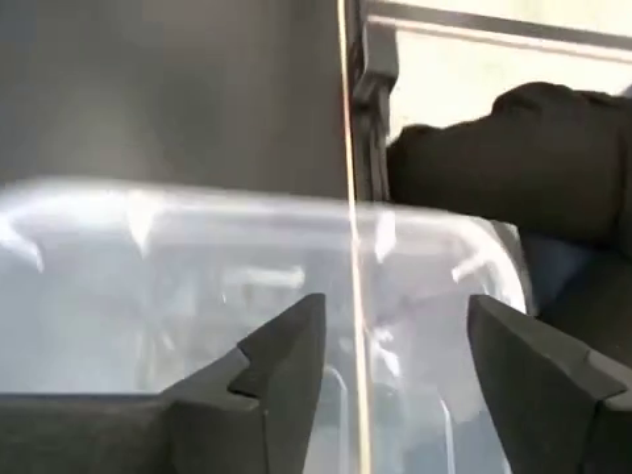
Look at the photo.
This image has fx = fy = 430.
Looking at the point at x=535, y=337 and the point at x=46, y=365, the camera sits closer to the point at x=535, y=337.
The depth at the point at x=291, y=340 is 8 centimetres.
The point at x=448, y=436 lies at roughly 30 centimetres from the camera.
The straight-line distance between the point at x=23, y=362 and the point at x=291, y=340 is 27 centimetres.
The point at x=0, y=99 has a depth from the camera of 33 centimetres.
From the viewpoint of this photo, the point at x=153, y=80 is 35 centimetres away.
